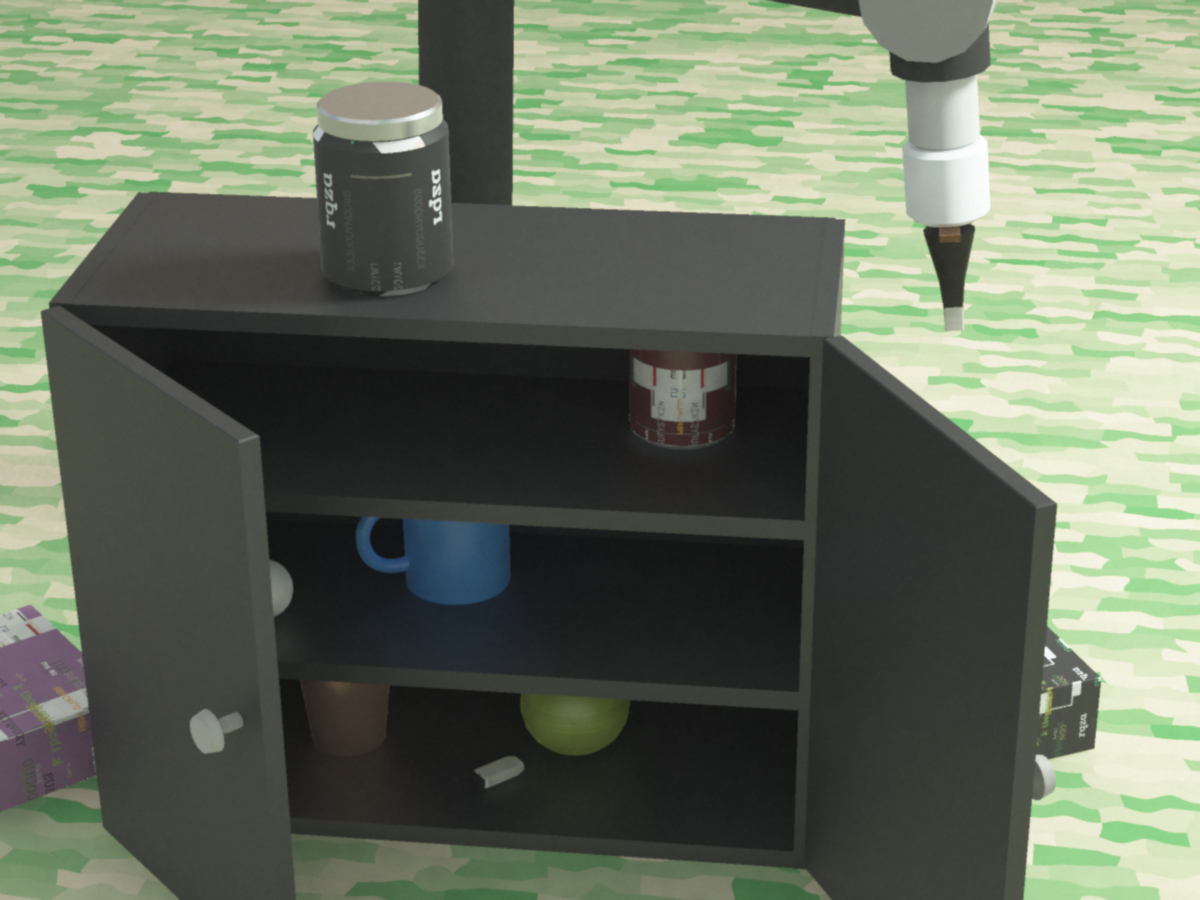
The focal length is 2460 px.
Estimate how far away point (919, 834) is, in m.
1.55
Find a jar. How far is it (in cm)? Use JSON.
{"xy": [383, 188], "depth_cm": 157.2}
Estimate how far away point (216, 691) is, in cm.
155.2
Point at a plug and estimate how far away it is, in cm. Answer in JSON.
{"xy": [496, 772], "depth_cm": 180.2}
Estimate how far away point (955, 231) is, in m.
1.91
